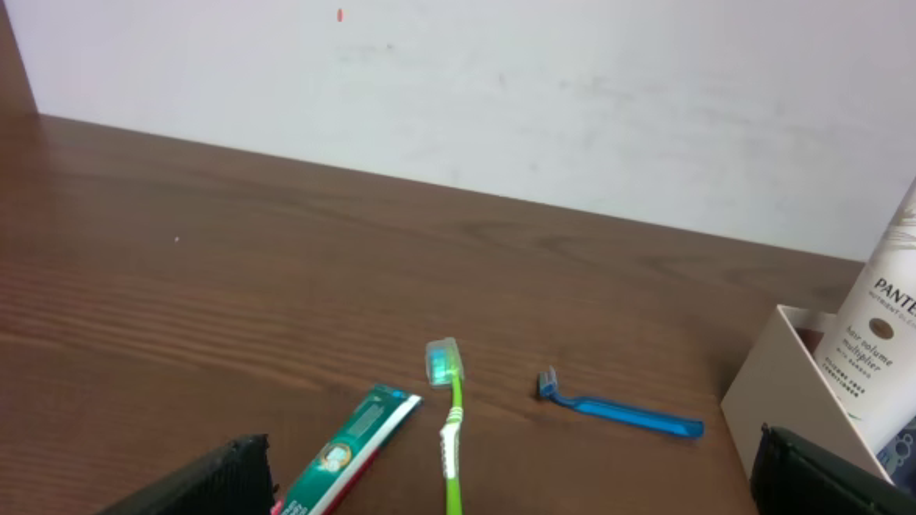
Going by the picture alone, is the toothpaste at (336, 472) up or down from the Pantene tube at (913, 311)? One word.
Options: down | up
Answer: down
In the picture, is the toothpaste at (336, 472) further left or further right than the Pantene tube at (913, 311)?
Options: left | right
Answer: left
Does the gripper overshoot the toothpaste at (336, 472) with its fingertips when it advances 60 mm in its pointing direction?
Options: No | Yes
Answer: No
